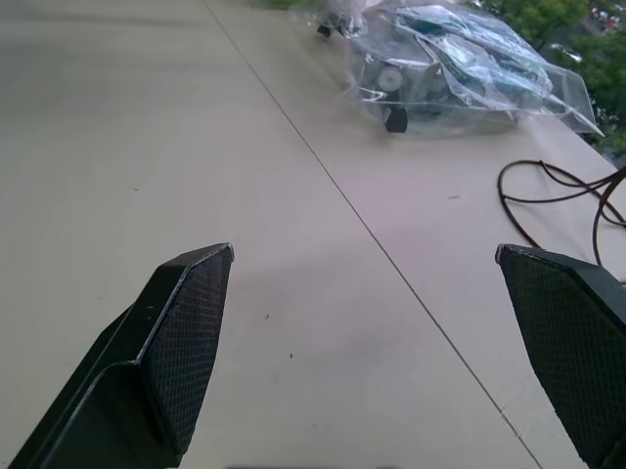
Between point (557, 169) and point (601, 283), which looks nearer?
point (601, 283)

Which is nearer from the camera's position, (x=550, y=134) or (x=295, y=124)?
(x=295, y=124)

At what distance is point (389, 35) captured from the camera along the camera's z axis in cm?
38.5

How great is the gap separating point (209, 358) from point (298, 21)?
47.8 centimetres

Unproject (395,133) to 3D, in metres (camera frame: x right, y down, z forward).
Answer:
(0.088, -0.102, 0.387)

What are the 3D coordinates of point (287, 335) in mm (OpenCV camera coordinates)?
(-12, 59, 223)

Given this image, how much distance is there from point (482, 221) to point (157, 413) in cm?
33.2

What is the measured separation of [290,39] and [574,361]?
45.4cm

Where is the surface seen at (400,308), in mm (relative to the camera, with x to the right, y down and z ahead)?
(62, 50, 259)

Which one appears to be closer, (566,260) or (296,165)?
(566,260)

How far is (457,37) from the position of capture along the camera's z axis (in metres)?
0.411

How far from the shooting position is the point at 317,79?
0.408m

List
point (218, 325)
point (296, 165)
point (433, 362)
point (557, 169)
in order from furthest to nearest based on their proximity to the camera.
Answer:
1. point (557, 169)
2. point (296, 165)
3. point (433, 362)
4. point (218, 325)

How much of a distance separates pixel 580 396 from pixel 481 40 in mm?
443

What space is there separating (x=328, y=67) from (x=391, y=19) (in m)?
0.081

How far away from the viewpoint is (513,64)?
42.6 centimetres

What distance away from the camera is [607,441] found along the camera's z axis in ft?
0.212

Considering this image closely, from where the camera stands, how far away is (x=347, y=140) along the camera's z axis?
359 mm

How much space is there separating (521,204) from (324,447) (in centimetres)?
30.0

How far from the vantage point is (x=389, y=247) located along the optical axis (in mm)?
291

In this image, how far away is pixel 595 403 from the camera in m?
0.066

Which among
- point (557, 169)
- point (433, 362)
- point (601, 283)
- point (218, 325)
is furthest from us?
point (557, 169)

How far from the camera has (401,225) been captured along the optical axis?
0.308 meters
